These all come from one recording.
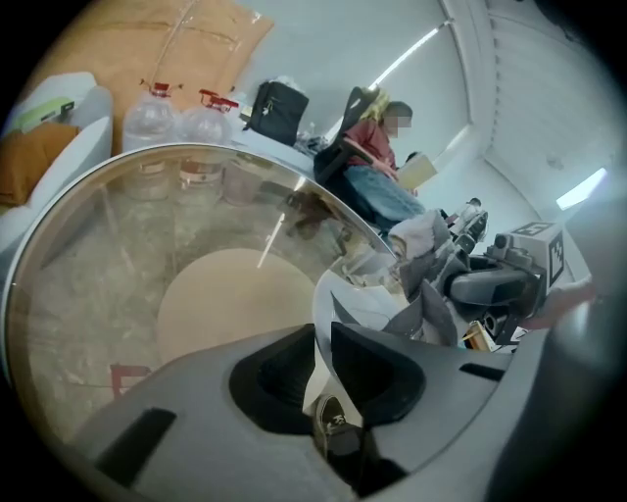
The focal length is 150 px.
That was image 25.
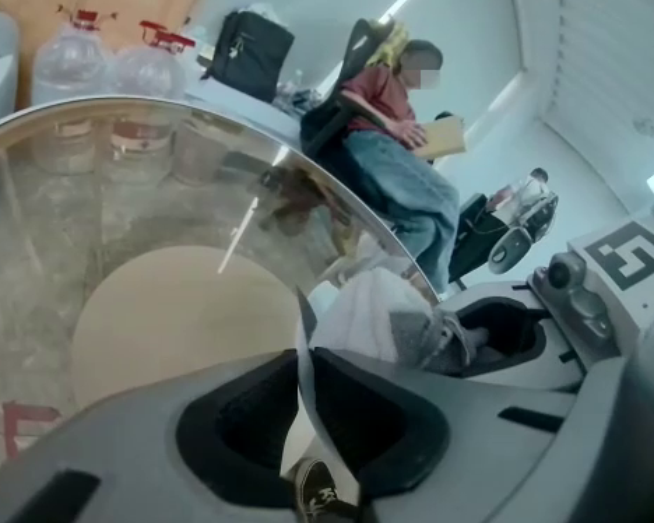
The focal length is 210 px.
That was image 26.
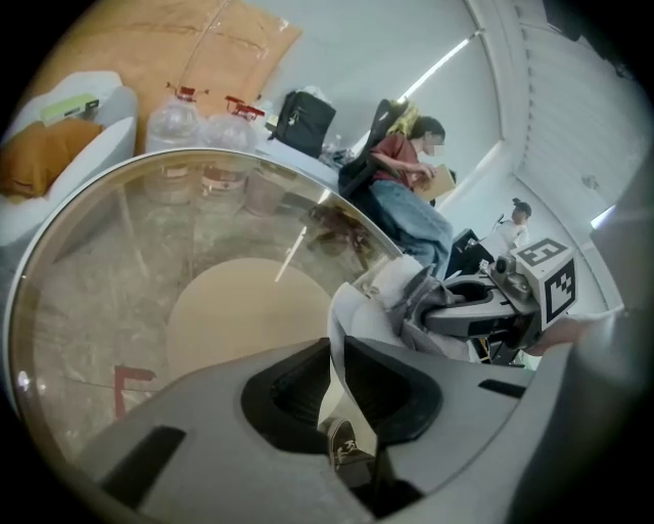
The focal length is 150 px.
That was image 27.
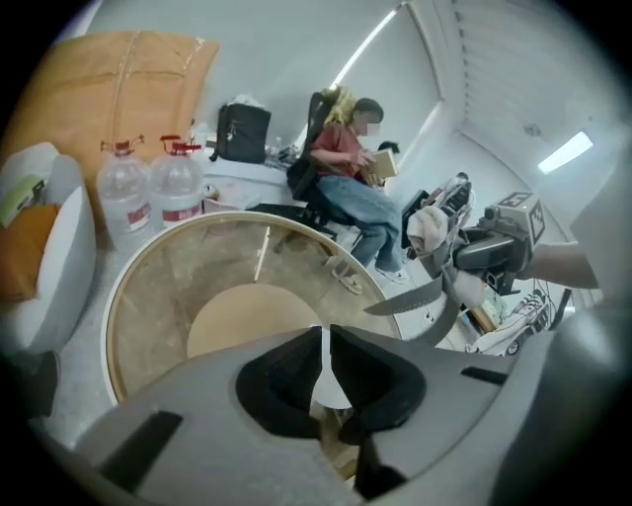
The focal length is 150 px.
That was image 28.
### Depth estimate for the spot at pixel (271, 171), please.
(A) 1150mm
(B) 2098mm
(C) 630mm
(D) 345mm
A

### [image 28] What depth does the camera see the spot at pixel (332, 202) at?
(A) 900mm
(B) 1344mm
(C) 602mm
A

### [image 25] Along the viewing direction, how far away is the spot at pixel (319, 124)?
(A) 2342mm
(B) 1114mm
B

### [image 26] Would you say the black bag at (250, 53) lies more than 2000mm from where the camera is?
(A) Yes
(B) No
B

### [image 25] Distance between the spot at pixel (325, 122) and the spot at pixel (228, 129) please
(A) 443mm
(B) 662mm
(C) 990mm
C

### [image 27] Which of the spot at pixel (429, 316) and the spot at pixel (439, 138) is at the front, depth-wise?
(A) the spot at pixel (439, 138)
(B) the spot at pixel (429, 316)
B

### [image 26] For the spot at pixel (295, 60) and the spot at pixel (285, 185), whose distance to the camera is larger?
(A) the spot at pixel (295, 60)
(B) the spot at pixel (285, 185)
A

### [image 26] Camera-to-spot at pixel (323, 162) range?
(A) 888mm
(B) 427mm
A

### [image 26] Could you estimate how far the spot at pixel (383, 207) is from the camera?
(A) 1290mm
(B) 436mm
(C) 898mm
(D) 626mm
C

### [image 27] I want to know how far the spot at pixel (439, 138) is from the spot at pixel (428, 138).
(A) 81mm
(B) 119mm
A

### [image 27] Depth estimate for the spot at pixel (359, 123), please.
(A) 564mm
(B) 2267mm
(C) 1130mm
C

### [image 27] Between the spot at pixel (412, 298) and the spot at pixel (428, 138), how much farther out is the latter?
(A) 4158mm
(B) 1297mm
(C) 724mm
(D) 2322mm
C

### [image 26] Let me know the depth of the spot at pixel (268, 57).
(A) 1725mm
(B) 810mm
B

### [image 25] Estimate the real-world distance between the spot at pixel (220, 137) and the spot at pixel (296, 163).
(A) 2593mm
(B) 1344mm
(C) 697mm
C

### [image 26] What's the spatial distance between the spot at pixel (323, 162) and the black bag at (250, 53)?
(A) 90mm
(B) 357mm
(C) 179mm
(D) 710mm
D

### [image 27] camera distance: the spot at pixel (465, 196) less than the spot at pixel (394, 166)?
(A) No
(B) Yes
A

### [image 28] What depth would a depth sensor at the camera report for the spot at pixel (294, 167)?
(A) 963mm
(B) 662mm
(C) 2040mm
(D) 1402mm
A

